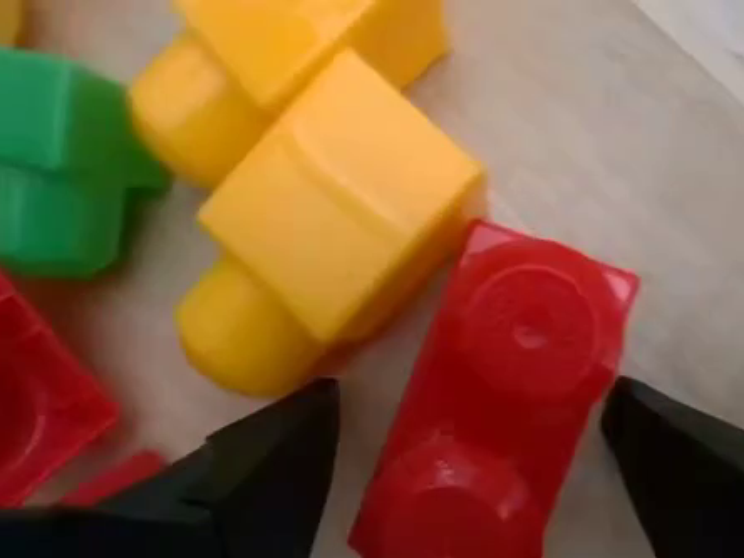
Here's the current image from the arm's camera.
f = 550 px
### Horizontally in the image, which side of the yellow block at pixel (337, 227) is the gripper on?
right

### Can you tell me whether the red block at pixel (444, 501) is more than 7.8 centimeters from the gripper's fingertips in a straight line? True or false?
False

